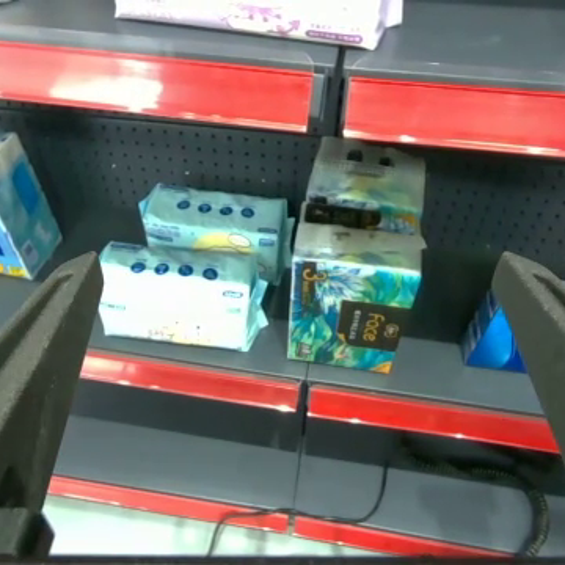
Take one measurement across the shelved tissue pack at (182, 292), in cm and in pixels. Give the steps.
True size ~ 12.0 cm
Opposite edges: (178, 343), (187, 249)
Size in pixels = sqrt((187 - 178)**2 + (343 - 249)**2) = 94 px
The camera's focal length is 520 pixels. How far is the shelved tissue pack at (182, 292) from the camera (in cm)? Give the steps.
Depth = focal length * true size / size in pixels = 520 * 12.0 / 94 = 66.4 cm
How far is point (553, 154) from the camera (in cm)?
34.1
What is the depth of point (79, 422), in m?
1.007
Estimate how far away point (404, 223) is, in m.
0.553
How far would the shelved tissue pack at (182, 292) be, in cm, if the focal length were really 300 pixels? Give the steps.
Depth = focal length * true size / size in pixels = 300 * 12.0 / 94 = 38.3 cm
